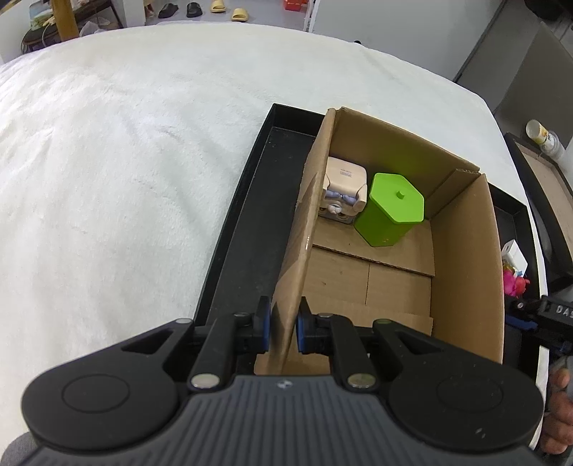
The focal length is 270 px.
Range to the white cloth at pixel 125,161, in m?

0.240

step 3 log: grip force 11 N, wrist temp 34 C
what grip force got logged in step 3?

11 N

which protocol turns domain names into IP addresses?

DNS

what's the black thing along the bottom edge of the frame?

the gripper

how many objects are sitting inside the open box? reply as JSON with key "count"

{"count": 2}

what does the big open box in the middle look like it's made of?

It looks like brown cardboard.

